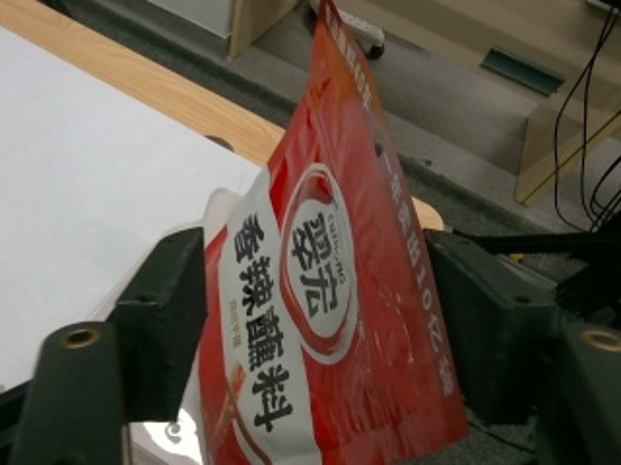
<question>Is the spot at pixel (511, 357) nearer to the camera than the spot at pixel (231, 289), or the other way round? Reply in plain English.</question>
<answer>The nearer one is the spot at pixel (511, 357).</answer>
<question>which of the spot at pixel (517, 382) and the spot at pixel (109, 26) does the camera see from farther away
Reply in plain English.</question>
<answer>The spot at pixel (109, 26).</answer>
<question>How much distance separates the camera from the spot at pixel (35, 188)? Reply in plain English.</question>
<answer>Estimated at 324 millimetres.</answer>
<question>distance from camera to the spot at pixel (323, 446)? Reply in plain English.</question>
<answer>I'd say 121 millimetres.</answer>
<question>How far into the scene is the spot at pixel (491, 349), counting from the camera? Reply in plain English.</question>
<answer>Close to 73 millimetres.</answer>
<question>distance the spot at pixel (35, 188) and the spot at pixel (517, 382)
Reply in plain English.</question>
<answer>Straight line: 364 millimetres.</answer>
